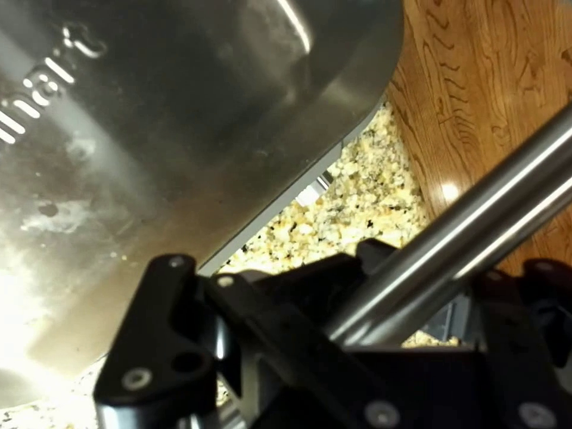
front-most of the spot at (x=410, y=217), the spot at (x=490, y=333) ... spot at (x=490, y=333)
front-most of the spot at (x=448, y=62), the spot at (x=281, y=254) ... spot at (x=281, y=254)
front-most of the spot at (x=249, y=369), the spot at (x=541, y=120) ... spot at (x=249, y=369)
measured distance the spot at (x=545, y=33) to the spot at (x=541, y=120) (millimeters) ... 290
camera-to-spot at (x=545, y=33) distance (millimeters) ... 1433
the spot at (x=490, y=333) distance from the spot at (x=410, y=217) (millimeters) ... 315
